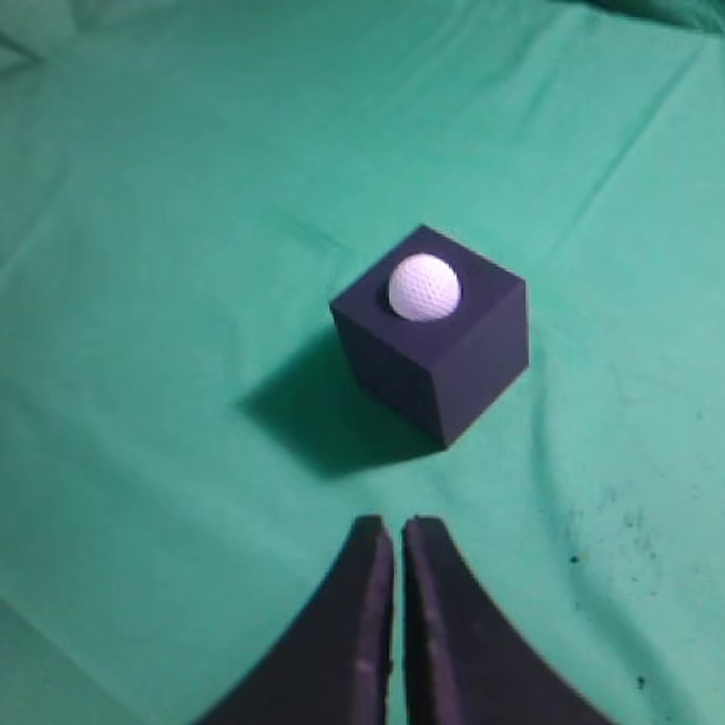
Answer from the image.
Input: Width of the cube seen at [449, 353] please.
Output: roughly 109 millimeters
Input: I'd like to know the distance between the ball seen at [424, 286] and the cube seen at [449, 353].
Output: ~40 millimeters
Input: Before the grasp: does the ball seen at [424, 286] fit within a 80 millimeters grip aperture?
Output: Yes.
Input: From this vantage point, how far off is the cube seen at [449, 353]?
Output: Maybe 400 millimeters.
